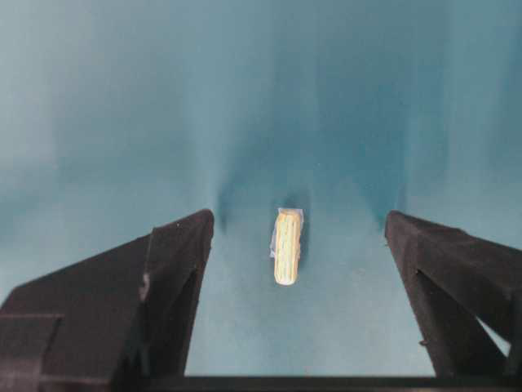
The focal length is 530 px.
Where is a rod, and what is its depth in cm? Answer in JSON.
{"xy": [287, 245], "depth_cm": 15.1}
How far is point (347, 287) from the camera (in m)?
0.164
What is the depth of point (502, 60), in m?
0.148
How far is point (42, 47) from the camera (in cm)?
14.6
